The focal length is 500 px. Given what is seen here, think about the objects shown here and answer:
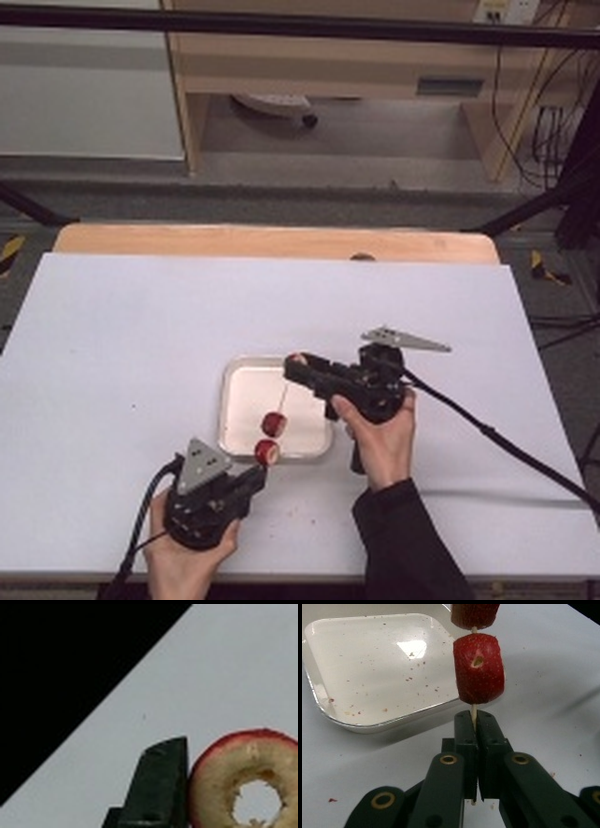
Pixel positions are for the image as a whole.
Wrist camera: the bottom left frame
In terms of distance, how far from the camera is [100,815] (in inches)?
15.21

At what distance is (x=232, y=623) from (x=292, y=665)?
139 mm

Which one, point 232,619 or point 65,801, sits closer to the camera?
point 65,801

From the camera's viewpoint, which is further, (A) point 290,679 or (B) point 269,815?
(A) point 290,679

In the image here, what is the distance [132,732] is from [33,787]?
0.123 metres

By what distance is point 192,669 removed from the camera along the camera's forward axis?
473mm

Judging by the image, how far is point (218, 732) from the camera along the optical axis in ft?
1.201

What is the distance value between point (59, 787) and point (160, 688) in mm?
133

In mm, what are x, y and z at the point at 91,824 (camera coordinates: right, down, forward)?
(-43, 83, 385)

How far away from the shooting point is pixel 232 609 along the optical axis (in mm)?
522

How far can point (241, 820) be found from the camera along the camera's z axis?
11.14 inches

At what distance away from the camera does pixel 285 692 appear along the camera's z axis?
0.348 m

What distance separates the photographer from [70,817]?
415mm

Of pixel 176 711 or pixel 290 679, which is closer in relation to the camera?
pixel 290 679

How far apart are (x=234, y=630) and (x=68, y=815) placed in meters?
0.230

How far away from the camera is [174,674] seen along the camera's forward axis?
0.496 metres

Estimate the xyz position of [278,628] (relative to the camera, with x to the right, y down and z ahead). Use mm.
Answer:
(112, -76, 427)

